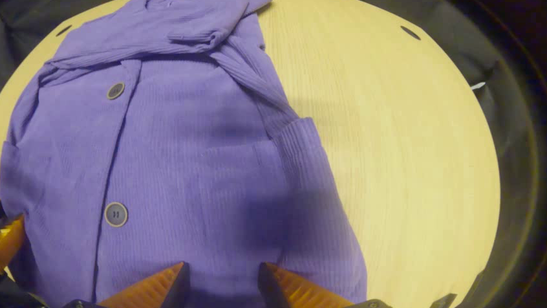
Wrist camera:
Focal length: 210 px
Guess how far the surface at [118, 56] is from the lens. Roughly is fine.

roughly 15 cm

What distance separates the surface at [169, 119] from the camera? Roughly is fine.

roughly 15 cm

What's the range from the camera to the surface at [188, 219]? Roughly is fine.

roughly 12 cm

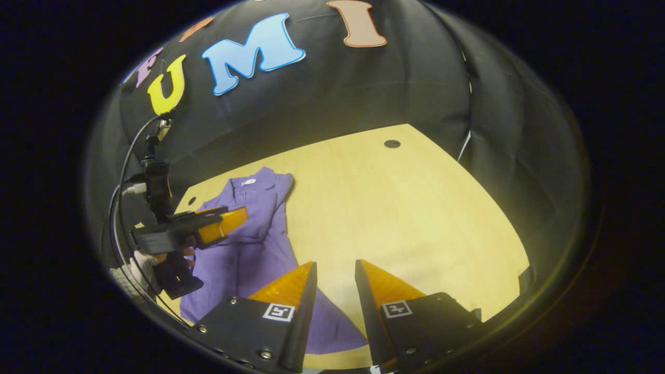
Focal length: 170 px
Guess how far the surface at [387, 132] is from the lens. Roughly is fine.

roughly 58 cm

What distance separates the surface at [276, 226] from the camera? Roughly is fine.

roughly 34 cm

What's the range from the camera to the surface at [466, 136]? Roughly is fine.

roughly 54 cm

